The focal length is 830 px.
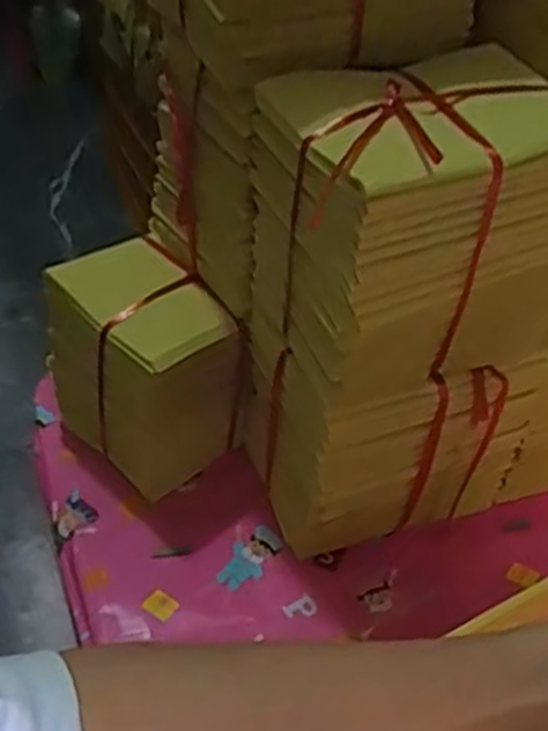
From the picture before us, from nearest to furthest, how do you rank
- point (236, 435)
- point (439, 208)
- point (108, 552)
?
point (439, 208)
point (108, 552)
point (236, 435)

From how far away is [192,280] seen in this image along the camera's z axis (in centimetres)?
60.0

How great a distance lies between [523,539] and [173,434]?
0.273 m

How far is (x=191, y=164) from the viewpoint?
543mm

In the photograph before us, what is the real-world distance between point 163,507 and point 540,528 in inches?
11.35

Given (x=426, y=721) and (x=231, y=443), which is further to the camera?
(x=231, y=443)

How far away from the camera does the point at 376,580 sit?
58.0 centimetres

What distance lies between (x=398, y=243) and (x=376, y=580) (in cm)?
27.3

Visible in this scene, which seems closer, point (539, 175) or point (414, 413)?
point (539, 175)

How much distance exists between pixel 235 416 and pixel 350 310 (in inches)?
8.39

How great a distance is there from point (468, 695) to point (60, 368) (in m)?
0.401

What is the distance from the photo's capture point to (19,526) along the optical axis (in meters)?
1.485

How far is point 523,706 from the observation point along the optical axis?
0.301 meters

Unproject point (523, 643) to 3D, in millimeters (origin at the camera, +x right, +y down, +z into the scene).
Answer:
(96, 107, 307)

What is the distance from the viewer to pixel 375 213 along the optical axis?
391 millimetres

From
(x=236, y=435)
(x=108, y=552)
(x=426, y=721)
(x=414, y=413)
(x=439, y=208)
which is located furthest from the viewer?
(x=236, y=435)

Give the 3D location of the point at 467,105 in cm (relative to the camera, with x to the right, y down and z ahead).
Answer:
(10.3, -13.5, 44.5)

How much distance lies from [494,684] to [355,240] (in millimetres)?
207

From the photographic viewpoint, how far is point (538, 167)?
42.0 centimetres

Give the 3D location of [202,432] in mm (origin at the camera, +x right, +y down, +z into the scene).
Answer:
(-50, 49, 595)

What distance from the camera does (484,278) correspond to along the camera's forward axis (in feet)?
1.492

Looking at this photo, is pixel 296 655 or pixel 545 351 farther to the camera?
pixel 545 351

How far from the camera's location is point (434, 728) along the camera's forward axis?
0.978 feet
